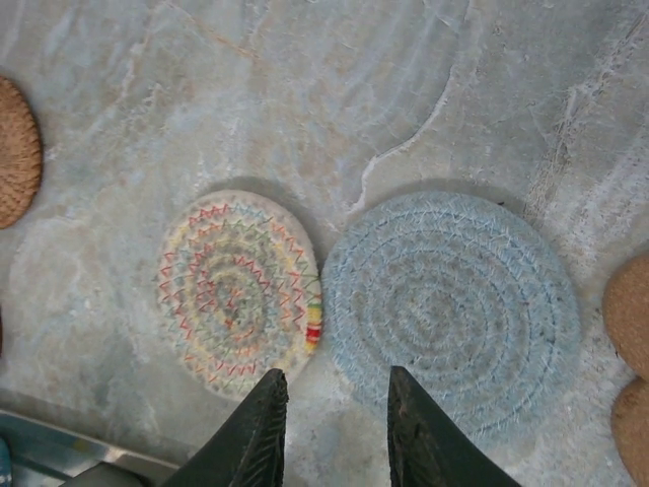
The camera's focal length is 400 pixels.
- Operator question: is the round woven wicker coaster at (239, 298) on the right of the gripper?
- no
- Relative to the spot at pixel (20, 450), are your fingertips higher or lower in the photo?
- In the photo, the fingertips appear higher than the spot at pixel (20, 450).
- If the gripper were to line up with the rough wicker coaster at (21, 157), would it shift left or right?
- Should be left.
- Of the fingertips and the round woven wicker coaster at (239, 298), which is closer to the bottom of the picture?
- The fingertips are closer to the bottom edge than the round woven wicker coaster at (239, 298).
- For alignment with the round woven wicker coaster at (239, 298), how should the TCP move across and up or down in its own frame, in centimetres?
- It's 4.8 cm to the left and 3.9 cm down in the gripper's frame.
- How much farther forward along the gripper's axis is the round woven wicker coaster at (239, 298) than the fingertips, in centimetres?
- 9.6 cm in the pointing direction.
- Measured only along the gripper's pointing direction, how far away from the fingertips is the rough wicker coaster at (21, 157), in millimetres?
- Around 186 mm to go.
